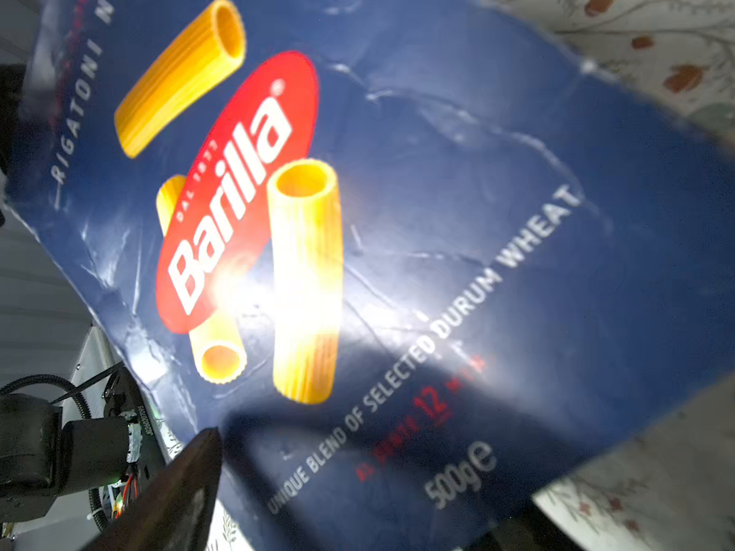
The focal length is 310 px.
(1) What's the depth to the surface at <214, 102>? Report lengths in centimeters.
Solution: That's 7.8 centimeters.
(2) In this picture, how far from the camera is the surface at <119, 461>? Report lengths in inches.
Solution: Looks like 11.5 inches.
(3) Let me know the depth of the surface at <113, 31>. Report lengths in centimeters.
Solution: It's about 8.7 centimeters away.
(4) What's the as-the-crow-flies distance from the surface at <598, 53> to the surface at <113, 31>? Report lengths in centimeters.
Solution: Roughly 20.3 centimeters in a straight line.
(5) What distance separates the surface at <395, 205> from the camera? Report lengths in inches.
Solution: Maybe 2.4 inches.
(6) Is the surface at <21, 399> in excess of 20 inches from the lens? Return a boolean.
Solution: false
